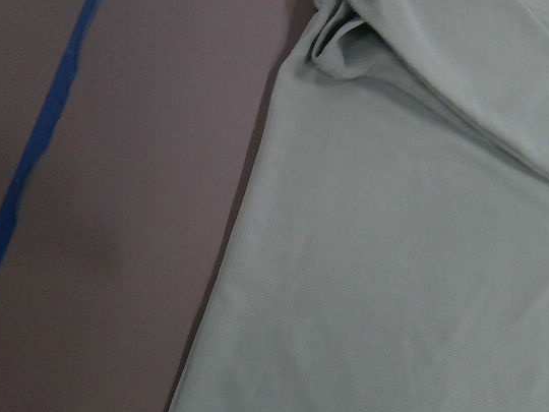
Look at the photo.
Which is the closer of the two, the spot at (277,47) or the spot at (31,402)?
spot at (31,402)
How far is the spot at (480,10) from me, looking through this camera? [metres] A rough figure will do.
0.42
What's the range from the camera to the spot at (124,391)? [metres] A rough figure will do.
0.25
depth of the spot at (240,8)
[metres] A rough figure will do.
0.31
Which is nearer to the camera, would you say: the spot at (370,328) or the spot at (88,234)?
spot at (88,234)
